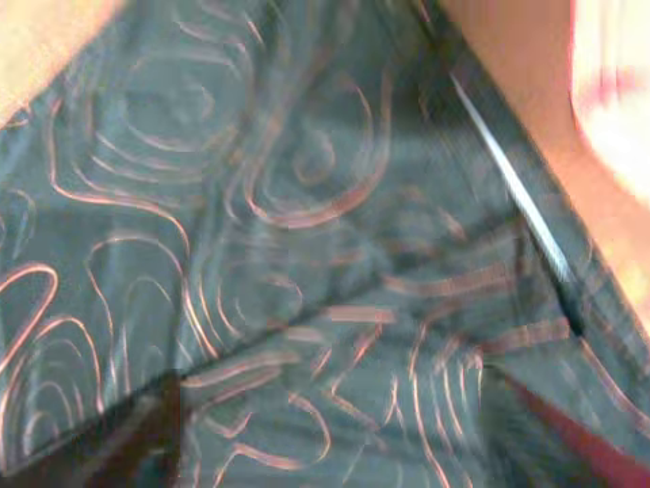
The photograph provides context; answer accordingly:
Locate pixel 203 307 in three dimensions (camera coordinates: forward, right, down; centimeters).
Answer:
(27.4, -7.6, 3.9)

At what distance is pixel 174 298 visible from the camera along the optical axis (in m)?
0.282

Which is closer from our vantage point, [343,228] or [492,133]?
[492,133]

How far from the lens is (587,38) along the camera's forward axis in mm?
196

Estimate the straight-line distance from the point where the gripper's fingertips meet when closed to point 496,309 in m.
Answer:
0.148

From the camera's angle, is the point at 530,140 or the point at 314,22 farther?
the point at 314,22

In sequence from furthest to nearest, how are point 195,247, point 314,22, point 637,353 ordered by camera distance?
point 195,247
point 314,22
point 637,353

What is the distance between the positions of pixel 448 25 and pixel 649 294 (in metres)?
0.158

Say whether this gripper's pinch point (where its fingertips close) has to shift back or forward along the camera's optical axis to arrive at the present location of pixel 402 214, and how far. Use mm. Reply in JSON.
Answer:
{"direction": "forward", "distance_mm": 135}

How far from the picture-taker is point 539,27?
204 mm

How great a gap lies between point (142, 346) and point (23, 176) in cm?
15.8

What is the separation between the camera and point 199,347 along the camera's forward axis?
27.7 cm

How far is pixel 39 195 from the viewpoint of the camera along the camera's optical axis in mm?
317

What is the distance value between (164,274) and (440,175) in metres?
0.181

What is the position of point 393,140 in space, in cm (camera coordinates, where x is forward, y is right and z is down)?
(23.0, 3.6, -5.4)

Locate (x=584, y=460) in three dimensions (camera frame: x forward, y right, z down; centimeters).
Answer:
(5.8, 3.5, 2.9)

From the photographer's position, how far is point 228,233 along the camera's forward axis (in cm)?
26.6

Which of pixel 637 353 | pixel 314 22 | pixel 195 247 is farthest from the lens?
pixel 195 247

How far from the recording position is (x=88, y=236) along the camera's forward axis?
304 millimetres

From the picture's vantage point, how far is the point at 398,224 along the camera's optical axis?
0.758ft

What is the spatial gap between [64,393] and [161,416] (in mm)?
296

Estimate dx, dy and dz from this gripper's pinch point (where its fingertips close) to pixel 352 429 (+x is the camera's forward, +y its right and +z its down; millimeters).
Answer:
(150, 15, 69)

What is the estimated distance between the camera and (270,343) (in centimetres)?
26.0

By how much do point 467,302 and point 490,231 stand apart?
0.124 ft

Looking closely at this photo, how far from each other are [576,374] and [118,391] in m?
0.280

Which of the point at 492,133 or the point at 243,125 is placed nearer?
the point at 492,133

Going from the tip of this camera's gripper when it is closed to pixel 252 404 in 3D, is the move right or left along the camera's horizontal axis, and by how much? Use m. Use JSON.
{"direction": "left", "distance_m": 0.044}
